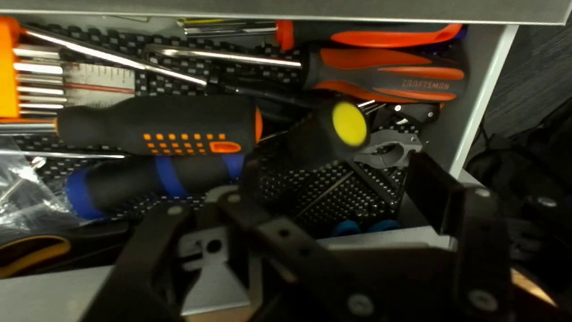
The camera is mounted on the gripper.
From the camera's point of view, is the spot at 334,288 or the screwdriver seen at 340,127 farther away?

The screwdriver seen at 340,127 is further away.

